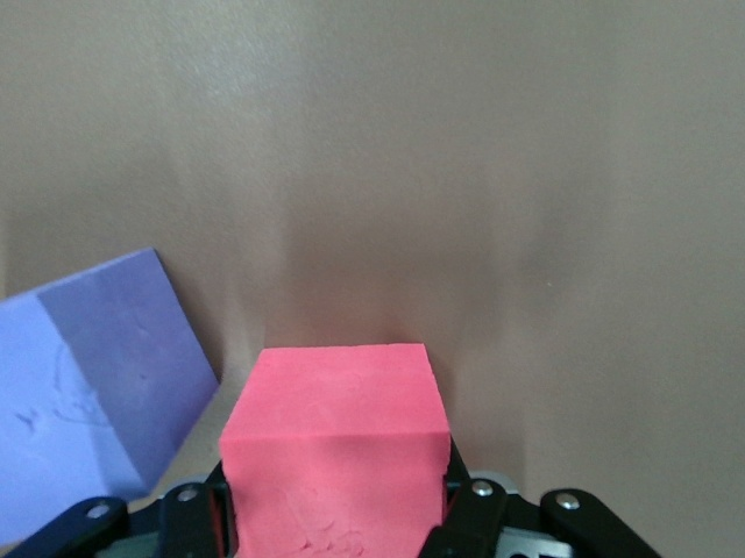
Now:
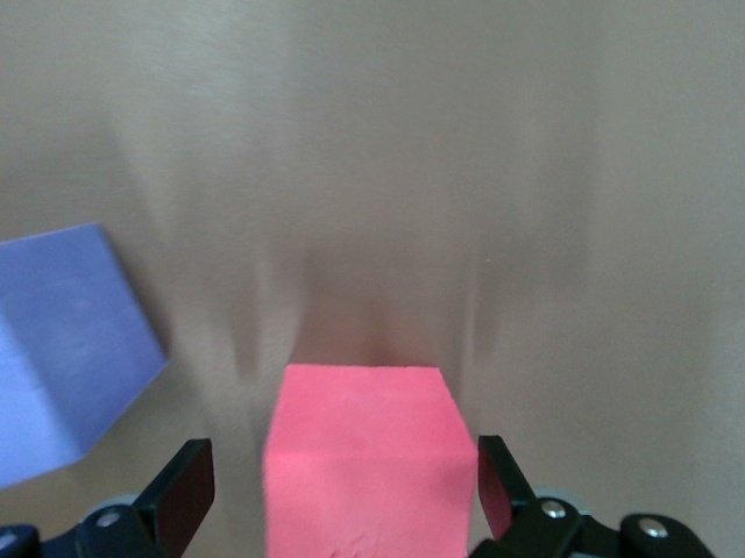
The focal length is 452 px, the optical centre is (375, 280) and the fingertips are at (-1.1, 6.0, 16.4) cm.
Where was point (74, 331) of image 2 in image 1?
[138, 363]
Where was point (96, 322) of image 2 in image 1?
[156, 352]
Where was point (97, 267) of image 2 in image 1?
[155, 295]
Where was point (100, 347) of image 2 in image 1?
[161, 376]
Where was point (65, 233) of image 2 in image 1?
[127, 260]
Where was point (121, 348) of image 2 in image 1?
[179, 375]
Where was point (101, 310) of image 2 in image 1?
[160, 339]
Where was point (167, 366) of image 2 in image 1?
[219, 390]
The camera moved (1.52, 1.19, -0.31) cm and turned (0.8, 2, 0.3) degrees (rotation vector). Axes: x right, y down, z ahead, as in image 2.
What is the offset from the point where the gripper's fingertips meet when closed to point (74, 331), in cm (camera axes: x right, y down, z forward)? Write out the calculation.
Match in image 1: (138, 363)
Lens distortion: small
With the camera's turn undone = (138, 363) rotated by (-0.8, -2, -0.3) degrees = (117, 373)
Parallax in x = 117 - 74 = 43 px
Pixels from centre = 117 - 375 = -258 px
Depth = (focal length * move right - pixels from centre * move ahead) / parallax = (452 * 1.52 - (-258) * (-0.31)) / 43 = (687.04 - 79.98) / 43 = 607.06 / 43 = 14.1 cm
Right of the camera = (x - centre x) * depth / focal length = (74 - 375) * 14.1 / 452 = -9.4 cm
Down from the camera = (y - centre y) * depth / focal length = (331 - 280) * 14.1 / 452 = 1.6 cm
Offset = (right, down, depth) - fingertips = (-9.4, 1.6, 14.1) - (-1.1, 6.0, 16.4) = (-8.3, -4.4, -2.3) cm
If I closed now, would that point be between the fingertips? no
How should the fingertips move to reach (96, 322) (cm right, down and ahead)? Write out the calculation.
Match in image 1: (156, 352)
Lens distortion: small
With the camera's turn undone = (156, 352) rotated by (-0.8, -2, -0.3) degrees = (136, 361)
Parallax in x = 136 - 96 = 40 px
Pixels from centre = 136 - 375 = -239 px
Depth = (focal length * move right - pixels from centre * move ahead) / parallax = (452 * 1.52 - (-239) * (-0.31)) / 40 = (687.04 - 74.09) / 40 = 612.95 / 40 = 15.3 cm
Right of the camera ≈ -9.6 cm
Down from the camera ≈ 1.4 cm
Offset = (right, down, depth) - fingertips = (-9.6, 1.4, 15.3) - (-1.1, 6.0, 16.4) = (-8.5, -4.6, -1.1) cm
If I closed now, would that point be between the fingertips? no
